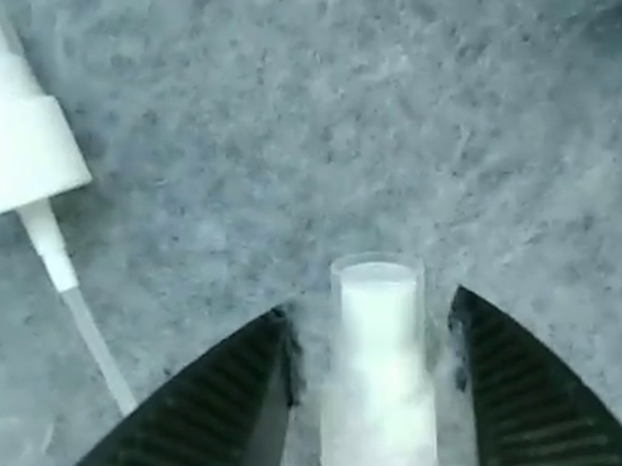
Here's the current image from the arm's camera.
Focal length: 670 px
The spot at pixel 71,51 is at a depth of 12.7 centimetres.
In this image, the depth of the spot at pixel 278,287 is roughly 13.7 centimetres.
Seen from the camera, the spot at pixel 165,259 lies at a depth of 13.8 centimetres.
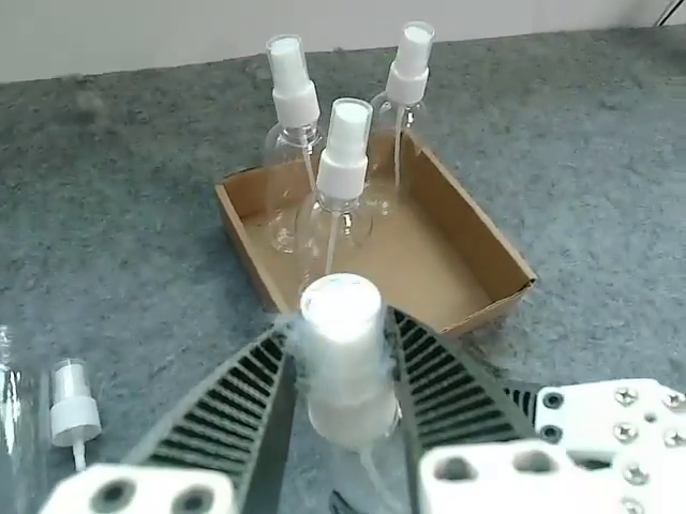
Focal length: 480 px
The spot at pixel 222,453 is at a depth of 8.7 centimetres.
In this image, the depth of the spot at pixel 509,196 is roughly 44.3 centimetres.
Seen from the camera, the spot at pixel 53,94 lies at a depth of 44.3 centimetres.
